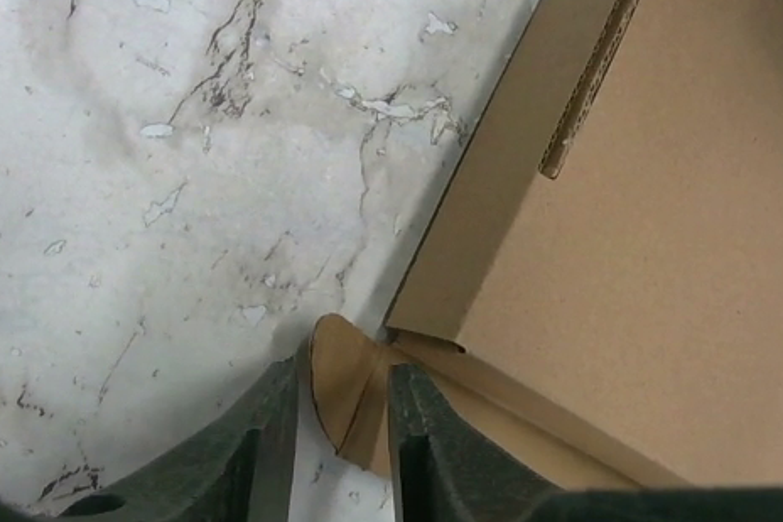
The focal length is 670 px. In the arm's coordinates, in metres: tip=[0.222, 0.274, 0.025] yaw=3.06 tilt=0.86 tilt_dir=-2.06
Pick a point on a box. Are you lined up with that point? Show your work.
Box: pixel (660, 267)
Going straight down, the gripper lands at: (330, 367)
Offset right in the image ≈ 0.069 m
Offset up in the image ≈ 0.023 m
Image right, in the arm's axes = (cos(yaw), sin(yaw)) = (cos(3.06), sin(3.06)) = (-0.997, 0.082)
Image up, in the arm's axes = (-sin(yaw), cos(yaw)) = (-0.082, -0.997)
Move = offset right × image right + offset up × image up = 0.069 × (-0.997, 0.082) + 0.023 × (-0.082, -0.997) = (-0.071, -0.017) m
Target = tip + move = (0.222, 0.274) + (-0.071, -0.017) = (0.151, 0.257) m
Distance to move = √((-0.071)² + (-0.017)²) = 0.073 m
Lined up (within 0.02 m)? 0.073 ≥ 0.02, so no
